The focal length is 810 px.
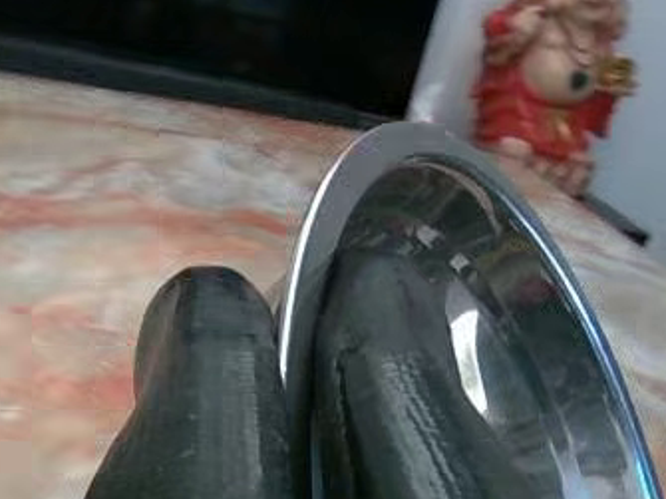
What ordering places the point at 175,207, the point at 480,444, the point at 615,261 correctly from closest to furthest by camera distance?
the point at 480,444, the point at 175,207, the point at 615,261

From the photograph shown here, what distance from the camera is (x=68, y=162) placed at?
0.67 m

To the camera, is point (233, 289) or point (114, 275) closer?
point (233, 289)

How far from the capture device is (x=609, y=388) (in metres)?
0.20

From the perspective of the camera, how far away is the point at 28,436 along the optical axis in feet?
1.12

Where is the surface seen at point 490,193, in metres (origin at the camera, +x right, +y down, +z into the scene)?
(0.033, -0.012, 0.177)

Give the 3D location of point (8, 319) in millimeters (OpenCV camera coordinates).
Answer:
(-175, 38, 421)

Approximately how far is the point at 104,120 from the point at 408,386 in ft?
2.57

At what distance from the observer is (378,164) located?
12.9 centimetres

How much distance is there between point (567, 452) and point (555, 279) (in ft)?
0.14

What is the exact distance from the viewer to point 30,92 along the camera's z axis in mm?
844

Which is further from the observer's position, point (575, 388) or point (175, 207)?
point (175, 207)

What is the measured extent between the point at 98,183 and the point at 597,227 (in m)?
0.52

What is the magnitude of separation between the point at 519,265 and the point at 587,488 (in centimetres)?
5.6

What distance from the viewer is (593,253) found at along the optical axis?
79.4 centimetres

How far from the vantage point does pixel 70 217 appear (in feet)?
1.85

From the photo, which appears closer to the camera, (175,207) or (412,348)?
(412,348)

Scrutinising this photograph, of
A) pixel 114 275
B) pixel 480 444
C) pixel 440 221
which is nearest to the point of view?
pixel 480 444

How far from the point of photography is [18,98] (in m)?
0.81

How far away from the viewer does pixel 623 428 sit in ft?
0.65

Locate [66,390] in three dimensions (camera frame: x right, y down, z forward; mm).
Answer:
(-128, 68, 378)

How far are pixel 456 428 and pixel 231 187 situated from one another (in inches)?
25.52

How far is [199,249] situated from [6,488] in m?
0.28
